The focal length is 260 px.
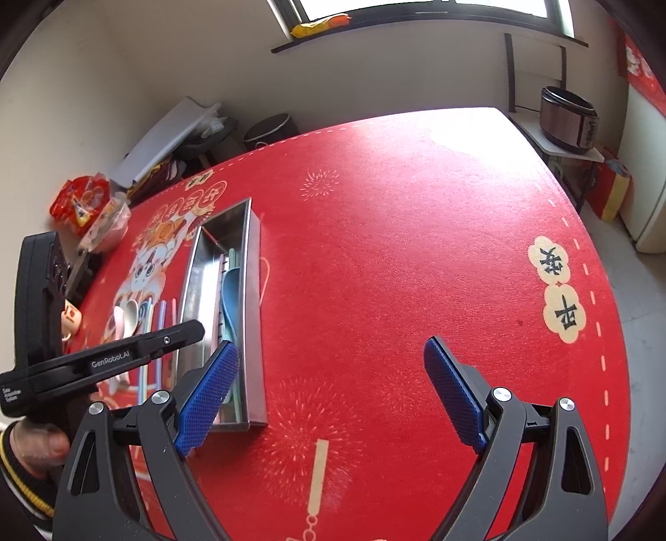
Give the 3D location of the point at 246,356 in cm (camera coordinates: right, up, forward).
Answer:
(-6.8, -6.6, 19.9)

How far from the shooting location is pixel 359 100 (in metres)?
0.966

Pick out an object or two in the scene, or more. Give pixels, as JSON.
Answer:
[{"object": "cooker", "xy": [568, 121]}]

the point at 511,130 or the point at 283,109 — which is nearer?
the point at 511,130

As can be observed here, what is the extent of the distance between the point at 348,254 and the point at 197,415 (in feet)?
0.723

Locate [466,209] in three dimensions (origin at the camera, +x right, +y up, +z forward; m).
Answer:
(0.152, 0.074, 0.248)

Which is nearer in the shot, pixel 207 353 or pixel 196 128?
pixel 207 353

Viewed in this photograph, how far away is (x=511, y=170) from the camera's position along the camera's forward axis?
0.832 feet

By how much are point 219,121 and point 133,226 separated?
2.099 feet

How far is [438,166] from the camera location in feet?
0.980

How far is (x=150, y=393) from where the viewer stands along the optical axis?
0.836ft

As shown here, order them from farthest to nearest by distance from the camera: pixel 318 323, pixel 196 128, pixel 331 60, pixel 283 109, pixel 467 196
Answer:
pixel 283 109 > pixel 196 128 > pixel 331 60 > pixel 467 196 > pixel 318 323

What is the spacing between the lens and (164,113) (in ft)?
3.387

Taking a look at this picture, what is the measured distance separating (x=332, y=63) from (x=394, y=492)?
4.188 feet

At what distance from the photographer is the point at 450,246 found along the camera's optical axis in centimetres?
23.2

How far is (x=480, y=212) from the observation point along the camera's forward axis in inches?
9.42

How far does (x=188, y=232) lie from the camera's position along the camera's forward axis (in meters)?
0.427

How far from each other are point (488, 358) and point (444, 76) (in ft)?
3.887
